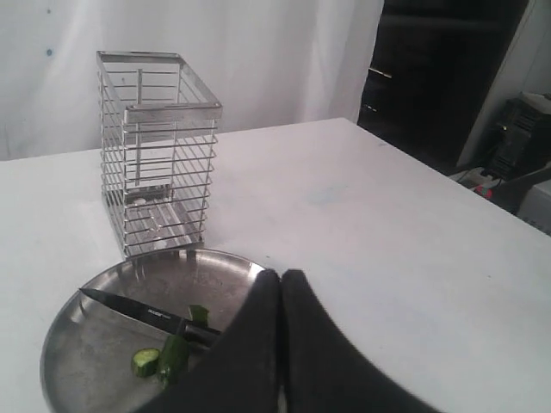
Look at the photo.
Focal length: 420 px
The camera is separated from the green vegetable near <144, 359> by 395 millimetres.
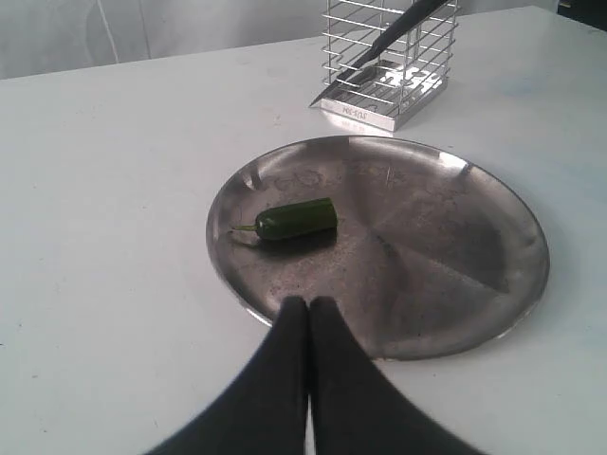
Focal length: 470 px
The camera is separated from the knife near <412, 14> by 503 millimetres.
